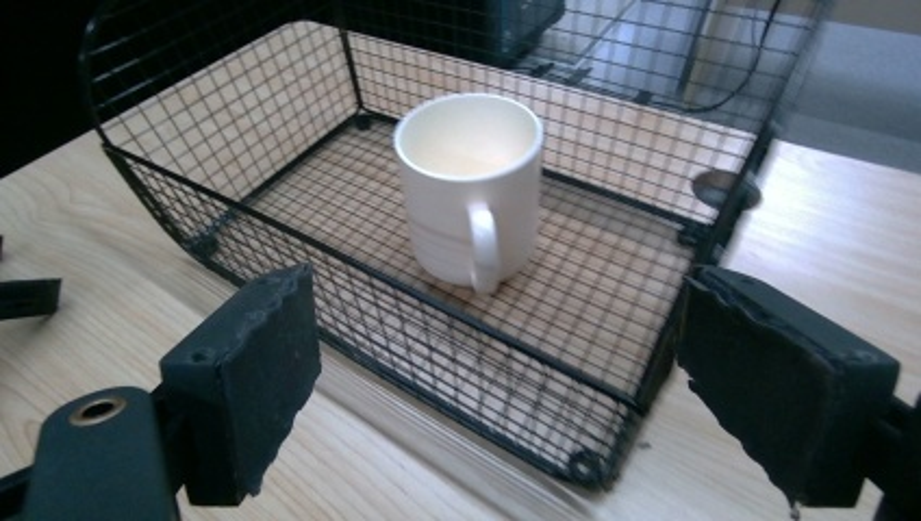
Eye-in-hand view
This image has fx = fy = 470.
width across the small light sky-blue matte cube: not visible
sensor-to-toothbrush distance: no toothbrush in view
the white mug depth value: 23.3 centimeters
